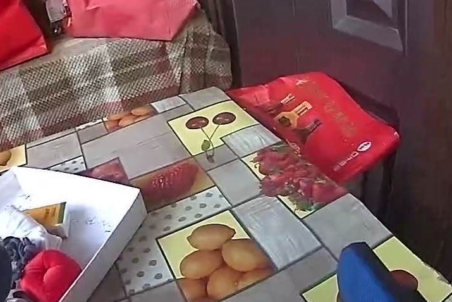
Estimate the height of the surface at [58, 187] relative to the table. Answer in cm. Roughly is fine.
2 centimetres.
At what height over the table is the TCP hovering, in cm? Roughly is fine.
23 centimetres.
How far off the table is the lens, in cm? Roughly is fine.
32 centimetres.
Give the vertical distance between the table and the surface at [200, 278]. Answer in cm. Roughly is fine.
0 centimetres.
